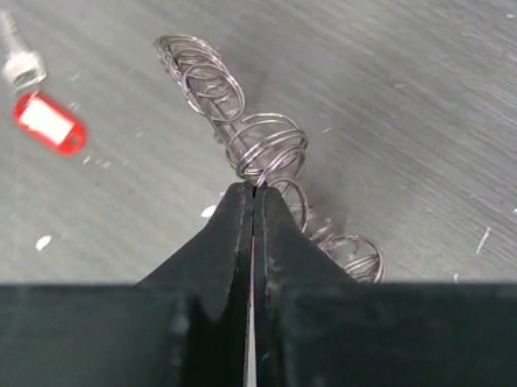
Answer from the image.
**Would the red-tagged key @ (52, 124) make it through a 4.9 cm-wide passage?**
yep

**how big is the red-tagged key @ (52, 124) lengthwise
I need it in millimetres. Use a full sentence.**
A ruler laid along the red-tagged key @ (52, 124) would read about 48 mm.

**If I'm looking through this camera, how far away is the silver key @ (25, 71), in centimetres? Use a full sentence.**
Relative to the camera, the silver key @ (25, 71) sits at a depth of 33 cm.

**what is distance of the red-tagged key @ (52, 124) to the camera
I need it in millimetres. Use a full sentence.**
From the viewpoint of this photo, the red-tagged key @ (52, 124) is 323 mm away.

